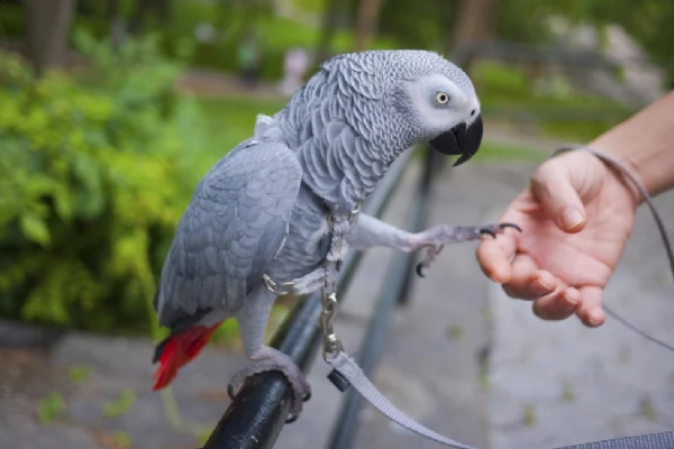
What depth would a depth sensor at the camera report for the african grey parrot near (x=309, y=199)?
=> Depth: 69.5 cm.
What is the longest measurement of the african grey parrot near (x=309, y=199)?
=> Around 30.0 cm, longest side.
